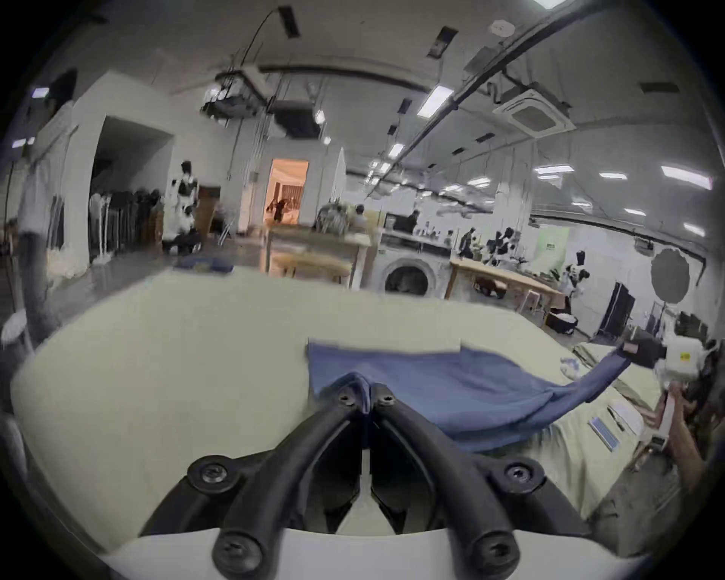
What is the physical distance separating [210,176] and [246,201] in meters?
1.311

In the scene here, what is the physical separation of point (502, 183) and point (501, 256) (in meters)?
3.589

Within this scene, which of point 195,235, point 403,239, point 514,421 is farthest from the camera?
point 195,235

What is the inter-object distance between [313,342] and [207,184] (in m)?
5.905

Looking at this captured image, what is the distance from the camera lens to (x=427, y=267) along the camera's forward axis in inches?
62.72

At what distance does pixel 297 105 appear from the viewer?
3574 mm

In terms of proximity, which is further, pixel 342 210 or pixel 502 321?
pixel 342 210

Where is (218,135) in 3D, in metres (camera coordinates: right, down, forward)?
(-3.755, -4.031, 3.764)

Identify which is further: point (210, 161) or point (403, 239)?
point (210, 161)

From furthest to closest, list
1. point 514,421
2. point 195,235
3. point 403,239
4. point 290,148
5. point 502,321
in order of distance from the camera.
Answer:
point 290,148, point 195,235, point 403,239, point 502,321, point 514,421

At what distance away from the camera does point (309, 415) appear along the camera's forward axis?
0.325 m

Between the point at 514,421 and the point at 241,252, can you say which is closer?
the point at 514,421

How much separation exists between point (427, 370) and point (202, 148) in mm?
6132

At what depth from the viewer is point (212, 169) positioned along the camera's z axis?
4.057m

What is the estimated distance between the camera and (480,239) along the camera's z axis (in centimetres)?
622.0

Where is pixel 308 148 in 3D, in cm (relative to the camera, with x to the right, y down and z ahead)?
(-159.4, -416.6, 527.7)

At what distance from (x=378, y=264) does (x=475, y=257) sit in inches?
242.21

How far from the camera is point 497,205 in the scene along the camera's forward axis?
19.026 ft

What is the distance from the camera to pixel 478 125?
520.0 cm

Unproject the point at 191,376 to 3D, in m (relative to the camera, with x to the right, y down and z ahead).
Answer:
(-0.329, 0.165, 0.306)

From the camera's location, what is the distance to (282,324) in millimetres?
580

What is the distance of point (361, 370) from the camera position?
45.5 centimetres

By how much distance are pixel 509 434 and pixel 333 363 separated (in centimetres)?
42.2
